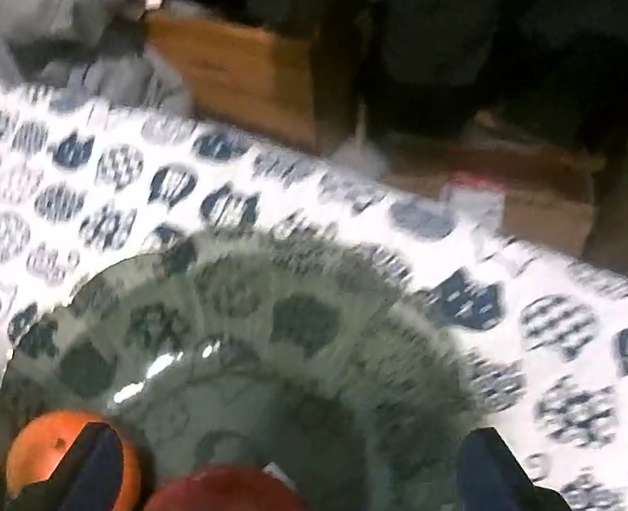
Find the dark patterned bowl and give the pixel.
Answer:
(225,257)
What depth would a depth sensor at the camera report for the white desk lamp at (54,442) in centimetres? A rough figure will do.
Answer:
Not found
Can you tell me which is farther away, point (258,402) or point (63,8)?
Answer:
Point (63,8)
